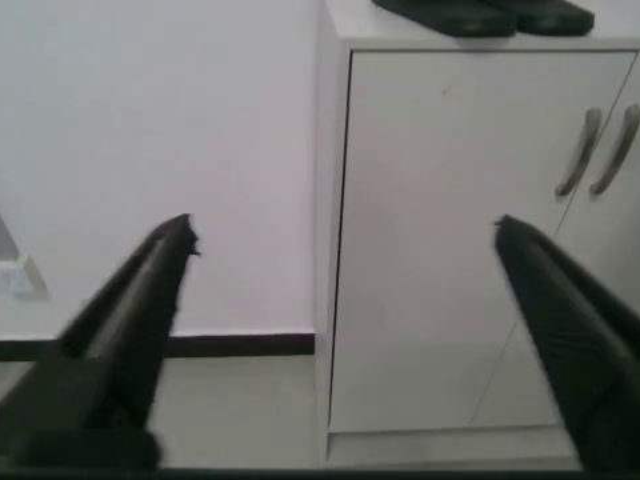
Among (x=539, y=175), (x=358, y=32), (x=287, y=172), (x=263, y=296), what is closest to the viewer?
(x=358, y=32)

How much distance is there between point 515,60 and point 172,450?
0.842 metres

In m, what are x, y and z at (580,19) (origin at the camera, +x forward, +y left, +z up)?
(0.352, -0.211, 0.179)

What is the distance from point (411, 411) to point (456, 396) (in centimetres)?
7.8

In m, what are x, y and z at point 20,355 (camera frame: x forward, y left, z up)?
(0.901, 0.647, -0.249)

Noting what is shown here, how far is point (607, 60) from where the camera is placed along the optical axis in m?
0.370

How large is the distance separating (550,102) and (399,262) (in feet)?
0.696

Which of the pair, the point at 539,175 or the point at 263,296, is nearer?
the point at 539,175

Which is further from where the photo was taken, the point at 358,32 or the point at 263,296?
the point at 263,296

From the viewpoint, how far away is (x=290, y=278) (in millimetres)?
842

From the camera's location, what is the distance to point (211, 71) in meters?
0.611

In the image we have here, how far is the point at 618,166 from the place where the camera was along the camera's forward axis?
1.384 ft

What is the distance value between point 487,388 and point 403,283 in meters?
0.307

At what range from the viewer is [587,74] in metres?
0.375

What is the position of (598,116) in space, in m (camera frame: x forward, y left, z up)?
(0.394, -0.252, 0.112)

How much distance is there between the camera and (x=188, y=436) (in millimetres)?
831

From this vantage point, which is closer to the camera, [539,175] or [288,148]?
[539,175]

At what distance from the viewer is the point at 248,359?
955mm

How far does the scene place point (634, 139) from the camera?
1.375 ft

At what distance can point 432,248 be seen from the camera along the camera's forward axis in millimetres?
477

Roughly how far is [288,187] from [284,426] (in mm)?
483

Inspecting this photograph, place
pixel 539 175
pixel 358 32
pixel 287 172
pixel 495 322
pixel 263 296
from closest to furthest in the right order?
pixel 358 32
pixel 539 175
pixel 495 322
pixel 287 172
pixel 263 296

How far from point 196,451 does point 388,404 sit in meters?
0.396
